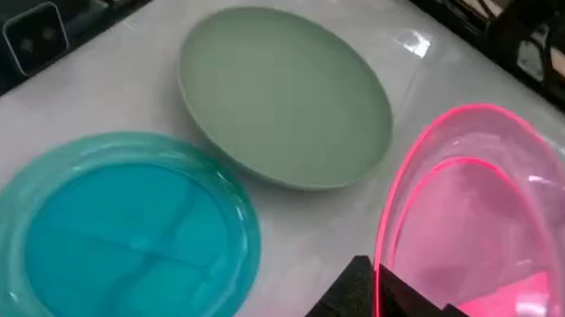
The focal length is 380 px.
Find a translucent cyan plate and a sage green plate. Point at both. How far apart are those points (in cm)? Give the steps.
Translucent cyan plate: pixel (121, 243), depth ≈ 23.9 cm
Sage green plate: pixel (285, 92), depth ≈ 35.8 cm
Difference across the image ≈ 15.9 cm
Depth difference = 35.8 − 23.9 = 11.9 cm
Distance = √(difference across the image² + depth difference²) = √(15.9² + 11.9²) = 19.9 cm
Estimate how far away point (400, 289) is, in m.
0.083
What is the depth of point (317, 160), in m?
0.327
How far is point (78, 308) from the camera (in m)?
0.214
